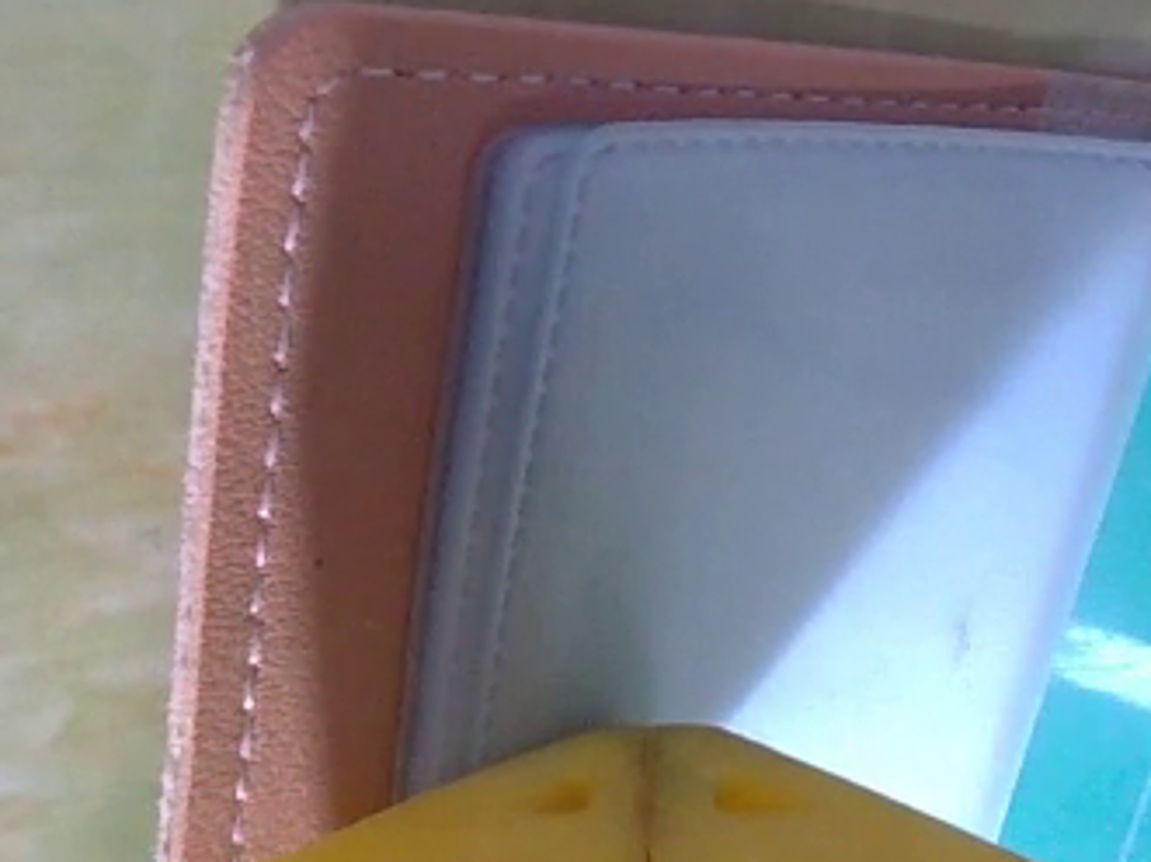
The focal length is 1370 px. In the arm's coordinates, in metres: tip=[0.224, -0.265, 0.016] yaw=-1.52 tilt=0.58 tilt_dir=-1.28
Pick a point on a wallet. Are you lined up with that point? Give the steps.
Wallet: pixel (269, 464)
Where the gripper would land: (648, 714)
Offset right in the picture: about -0.025 m
Offset up in the picture: about 0.027 m
Picture right, in the arm's axes = (cos(yaw), sin(yaw)) = (cos(-1.52), sin(-1.52)) = (0.051, -0.999)
Picture up, in the arm's axes = (-sin(yaw), cos(yaw)) = (0.999, 0.051)
Move = offset right * picture right + offset up * picture up = -0.025 * (0.051, -0.999) + 0.027 * (0.999, 0.051) = (0.026, 0.026) m
New position = tip + move = (0.224, -0.265) + (0.026, 0.026) = (0.250, -0.239) m
Length of the move = sqrt(0.026^2 + 0.026^2) = 0.037 m
Lined up (within 0.02 m)? 0.037 >= 0.02, so no
